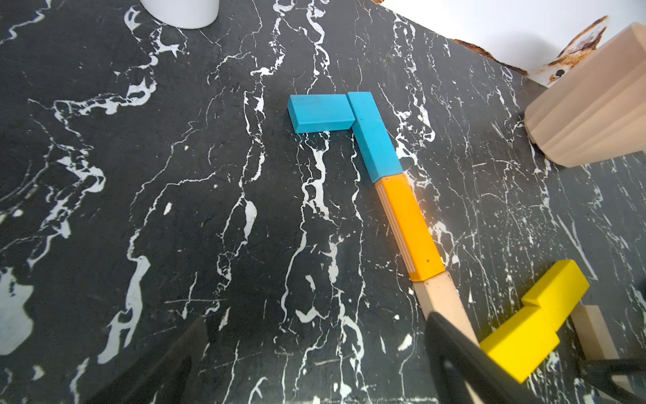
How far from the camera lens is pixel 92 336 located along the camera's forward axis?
0.12 m

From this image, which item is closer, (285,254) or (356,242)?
(285,254)

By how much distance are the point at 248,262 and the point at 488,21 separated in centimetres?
51.1

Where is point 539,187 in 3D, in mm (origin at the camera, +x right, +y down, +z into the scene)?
(299, -10, 303)

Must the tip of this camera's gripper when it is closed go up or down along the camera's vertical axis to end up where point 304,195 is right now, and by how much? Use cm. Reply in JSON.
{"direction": "up", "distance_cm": 5.1}

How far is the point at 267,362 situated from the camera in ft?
0.47

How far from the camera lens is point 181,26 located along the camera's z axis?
0.21 m

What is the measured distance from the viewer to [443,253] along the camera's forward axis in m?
0.21

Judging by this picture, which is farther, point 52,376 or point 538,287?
point 538,287

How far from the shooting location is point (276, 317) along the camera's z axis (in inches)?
6.00

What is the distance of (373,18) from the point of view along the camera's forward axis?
321mm

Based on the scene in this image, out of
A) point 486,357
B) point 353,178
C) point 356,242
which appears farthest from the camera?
point 353,178

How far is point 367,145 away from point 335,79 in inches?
3.52

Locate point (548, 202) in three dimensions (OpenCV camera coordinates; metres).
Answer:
(0.306, 0.008, 0.297)

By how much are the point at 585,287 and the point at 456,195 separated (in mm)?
156

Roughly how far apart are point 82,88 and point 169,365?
200mm

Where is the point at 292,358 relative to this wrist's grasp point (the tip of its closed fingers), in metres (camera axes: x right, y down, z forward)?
(-0.015, 0.048, 0.052)

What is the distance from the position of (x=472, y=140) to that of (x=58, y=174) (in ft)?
1.30

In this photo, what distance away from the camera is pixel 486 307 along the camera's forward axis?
0.21 metres

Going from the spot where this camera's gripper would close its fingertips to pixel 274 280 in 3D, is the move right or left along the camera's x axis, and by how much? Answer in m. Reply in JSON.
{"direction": "left", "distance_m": 0.030}

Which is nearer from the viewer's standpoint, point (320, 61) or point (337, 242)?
point (337, 242)

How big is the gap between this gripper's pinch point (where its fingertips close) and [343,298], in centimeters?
8.1

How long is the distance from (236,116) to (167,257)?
11.6cm

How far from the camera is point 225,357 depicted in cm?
13.6

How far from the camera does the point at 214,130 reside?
186 millimetres

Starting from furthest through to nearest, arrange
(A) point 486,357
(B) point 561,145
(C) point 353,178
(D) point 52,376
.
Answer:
(B) point 561,145, (C) point 353,178, (D) point 52,376, (A) point 486,357

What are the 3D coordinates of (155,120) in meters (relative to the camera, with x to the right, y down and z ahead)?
(-0.123, -0.054, 0.174)
